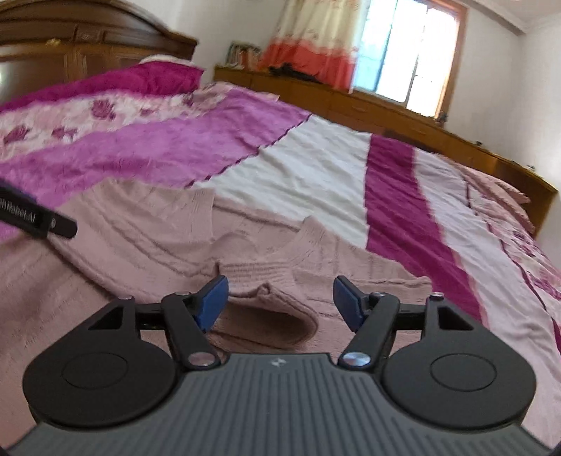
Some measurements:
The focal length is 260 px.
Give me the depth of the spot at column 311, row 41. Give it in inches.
About 82.4 in
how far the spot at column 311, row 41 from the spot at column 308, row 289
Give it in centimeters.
About 258.2 cm
